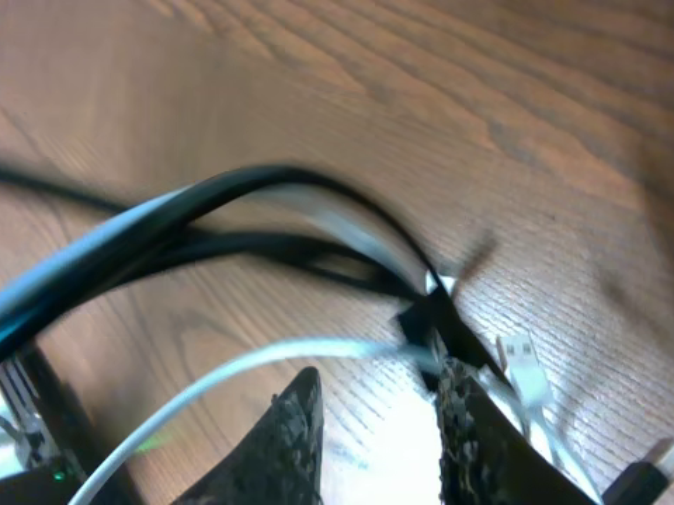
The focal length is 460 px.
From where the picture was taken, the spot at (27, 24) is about twenty-three inches away.
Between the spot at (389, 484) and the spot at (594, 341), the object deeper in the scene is the spot at (389, 484).
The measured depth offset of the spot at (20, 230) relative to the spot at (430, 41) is thirteen inches.
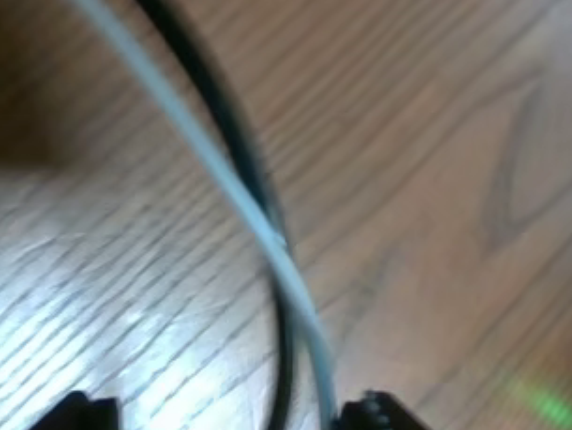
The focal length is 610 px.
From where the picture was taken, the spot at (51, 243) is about five inches away.
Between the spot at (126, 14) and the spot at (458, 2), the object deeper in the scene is the spot at (458, 2).
